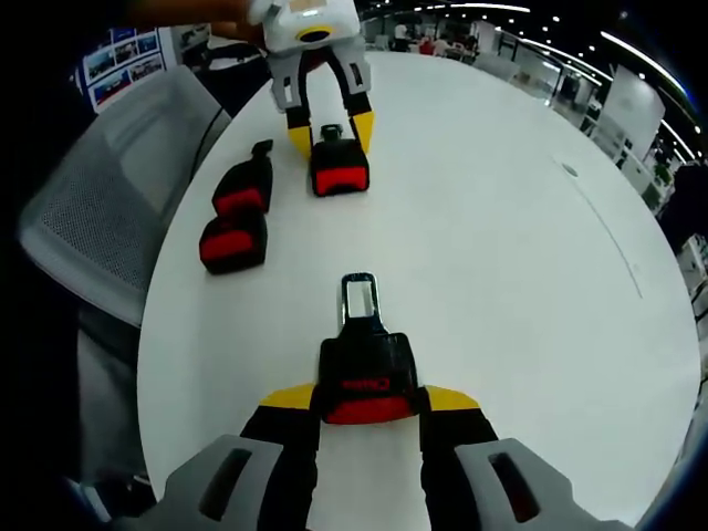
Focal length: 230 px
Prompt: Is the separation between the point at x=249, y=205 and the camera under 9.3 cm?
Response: no

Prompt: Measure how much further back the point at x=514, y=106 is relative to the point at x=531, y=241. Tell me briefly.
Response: Roughly 27.7 cm.

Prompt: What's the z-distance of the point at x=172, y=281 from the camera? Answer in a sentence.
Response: It's roughly 16.9 cm from the lens.

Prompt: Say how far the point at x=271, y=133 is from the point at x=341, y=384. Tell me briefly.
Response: Just about 35.7 cm.

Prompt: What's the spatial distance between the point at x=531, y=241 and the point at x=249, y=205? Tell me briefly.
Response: Close to 27.4 cm.

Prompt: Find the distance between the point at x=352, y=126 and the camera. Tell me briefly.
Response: About 21.0 cm.

